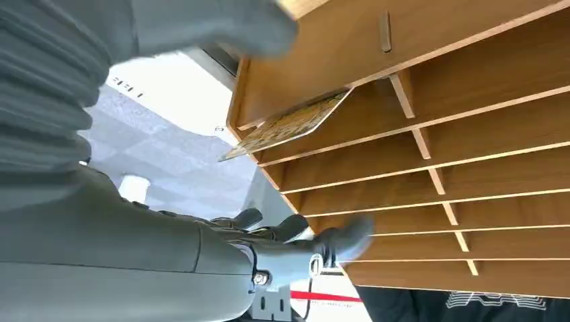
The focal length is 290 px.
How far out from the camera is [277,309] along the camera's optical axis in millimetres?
1251

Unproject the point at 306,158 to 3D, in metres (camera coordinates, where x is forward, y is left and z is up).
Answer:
(0.204, -0.014, 0.003)

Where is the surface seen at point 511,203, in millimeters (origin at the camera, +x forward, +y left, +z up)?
(159, -125, -22)

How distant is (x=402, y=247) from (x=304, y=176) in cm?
8.8

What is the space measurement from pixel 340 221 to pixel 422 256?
0.06 metres

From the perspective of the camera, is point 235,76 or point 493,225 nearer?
point 493,225

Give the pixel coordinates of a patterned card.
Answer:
(289, 125)

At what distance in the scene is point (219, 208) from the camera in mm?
3345

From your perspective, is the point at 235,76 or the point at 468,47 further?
the point at 235,76

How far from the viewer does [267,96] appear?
0.577 ft

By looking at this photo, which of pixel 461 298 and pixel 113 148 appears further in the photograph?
pixel 113 148

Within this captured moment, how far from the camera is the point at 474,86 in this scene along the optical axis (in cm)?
12.5

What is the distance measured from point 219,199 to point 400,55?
3032 mm

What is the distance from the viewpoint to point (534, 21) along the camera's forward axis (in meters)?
0.12

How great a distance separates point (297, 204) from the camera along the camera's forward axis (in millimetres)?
217

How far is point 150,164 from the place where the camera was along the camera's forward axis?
7.892ft

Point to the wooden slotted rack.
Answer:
(471,168)

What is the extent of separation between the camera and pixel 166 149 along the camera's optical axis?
2.11 meters

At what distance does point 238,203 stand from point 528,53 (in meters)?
3.06
